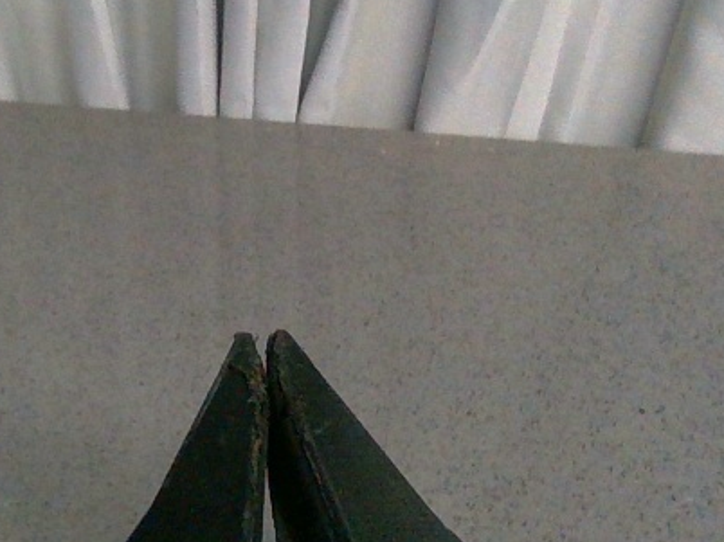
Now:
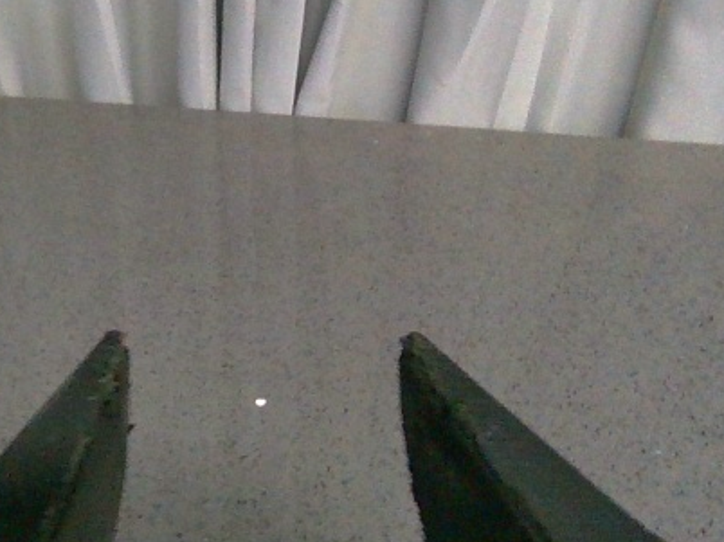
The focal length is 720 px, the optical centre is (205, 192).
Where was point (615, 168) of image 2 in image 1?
[633, 181]
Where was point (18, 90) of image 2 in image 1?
[11, 94]
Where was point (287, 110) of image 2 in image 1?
[290, 117]
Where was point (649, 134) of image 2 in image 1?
[669, 144]
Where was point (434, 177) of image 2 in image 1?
[444, 190]
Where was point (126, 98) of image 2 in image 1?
[123, 102]
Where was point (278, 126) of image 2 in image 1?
[281, 134]
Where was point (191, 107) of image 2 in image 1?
[191, 113]
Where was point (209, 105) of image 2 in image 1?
[209, 111]
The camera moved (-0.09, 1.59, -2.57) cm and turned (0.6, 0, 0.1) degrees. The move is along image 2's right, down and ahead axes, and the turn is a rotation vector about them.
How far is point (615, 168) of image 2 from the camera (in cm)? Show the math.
Match in image 1: (633, 181)
Lens distortion: small
Corrected for the turn = (633, 181) rotated by (-0.6, 0, -0.1) degrees = (633, 188)
Disparity in y = 188 - 168 = 20 px
Pixels from centre = 188 - 192 = -4 px
Depth = (focal length × move down - pixels from centre × move ahead) / disparity = (720 × 1.59 - (-4) × (-2.57)) / 20 = (1144.8 - 10.28) / 20 = 1134.52 / 20 = 56.7 cm
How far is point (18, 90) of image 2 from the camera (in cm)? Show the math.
Match in image 1: (11, 94)
Lens distortion: small
Corrected for the turn = (11, 94) rotated by (-0.6, 0, -0.1) degrees = (11, 102)
Disparity in y = 102 - 90 = 12 px
Pixels from centre = 102 - 192 = -90 px
Depth = (focal length × move down - pixels from centre × move ahead) / disparity = (720 × 1.59 - (-90) × (-2.57)) / 12 = (1144.8 - 231.3) / 12 = 913.5 / 12 = 76.1 cm
